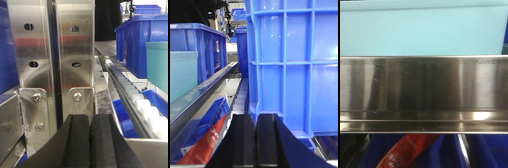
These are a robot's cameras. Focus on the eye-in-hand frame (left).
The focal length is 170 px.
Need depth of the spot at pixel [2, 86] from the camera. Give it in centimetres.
32 cm
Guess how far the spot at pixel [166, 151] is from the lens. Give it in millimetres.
160 mm
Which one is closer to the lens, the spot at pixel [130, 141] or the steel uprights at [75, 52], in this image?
the spot at pixel [130, 141]
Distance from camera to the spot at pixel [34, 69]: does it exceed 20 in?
no
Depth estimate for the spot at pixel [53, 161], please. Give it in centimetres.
7 cm
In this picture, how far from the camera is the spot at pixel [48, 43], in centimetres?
22 cm
